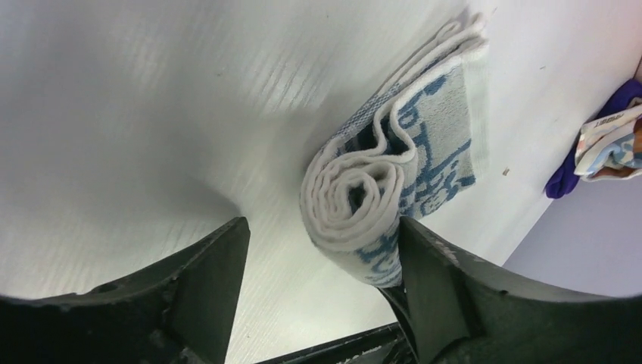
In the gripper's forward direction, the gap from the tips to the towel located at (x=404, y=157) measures 25 millimetres.
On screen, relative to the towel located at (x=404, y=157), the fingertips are lower.
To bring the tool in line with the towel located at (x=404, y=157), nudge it right.
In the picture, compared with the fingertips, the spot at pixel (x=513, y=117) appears higher.
